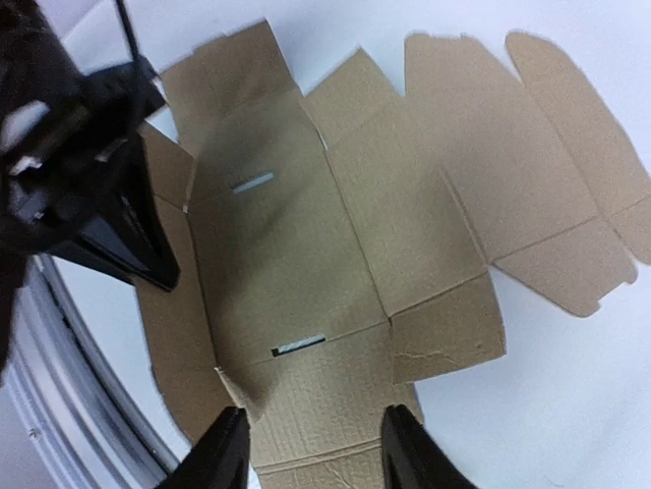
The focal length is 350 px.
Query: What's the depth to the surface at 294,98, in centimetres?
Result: 23.0 centimetres
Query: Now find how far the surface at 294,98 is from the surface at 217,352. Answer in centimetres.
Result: 17.5 centimetres
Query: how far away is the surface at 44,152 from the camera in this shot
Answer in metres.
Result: 0.102 metres
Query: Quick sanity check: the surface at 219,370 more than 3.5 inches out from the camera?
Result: Yes
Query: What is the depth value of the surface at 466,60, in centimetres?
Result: 21.2 centimetres
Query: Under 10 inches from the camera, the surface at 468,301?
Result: Yes
